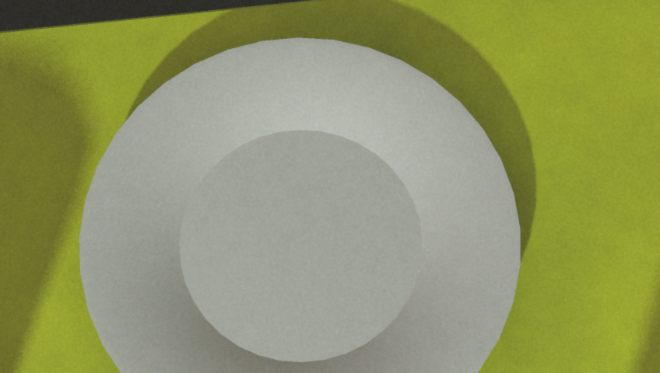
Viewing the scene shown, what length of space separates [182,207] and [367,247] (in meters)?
0.08

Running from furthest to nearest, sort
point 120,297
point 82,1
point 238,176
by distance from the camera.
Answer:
point 82,1 > point 238,176 > point 120,297

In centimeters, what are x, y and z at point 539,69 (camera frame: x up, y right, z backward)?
(5.1, 9.1, -44.3)

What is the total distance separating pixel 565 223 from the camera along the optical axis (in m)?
0.42

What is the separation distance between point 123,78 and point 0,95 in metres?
0.05

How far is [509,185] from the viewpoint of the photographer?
40.8 cm

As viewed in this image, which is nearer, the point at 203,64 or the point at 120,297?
the point at 120,297

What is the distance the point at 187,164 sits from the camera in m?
0.42

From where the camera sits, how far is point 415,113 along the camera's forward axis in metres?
0.42

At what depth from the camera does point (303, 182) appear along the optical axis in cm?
42.0

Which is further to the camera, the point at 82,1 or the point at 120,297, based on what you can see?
the point at 82,1

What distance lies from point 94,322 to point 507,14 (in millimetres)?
221

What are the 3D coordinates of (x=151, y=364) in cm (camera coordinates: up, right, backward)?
(-6.7, -6.7, -38.4)

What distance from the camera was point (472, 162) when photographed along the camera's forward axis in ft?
1.36

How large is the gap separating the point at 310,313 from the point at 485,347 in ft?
0.23

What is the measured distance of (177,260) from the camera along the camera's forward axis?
1.338ft

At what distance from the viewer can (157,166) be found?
0.41m

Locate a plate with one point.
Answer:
[300,221]
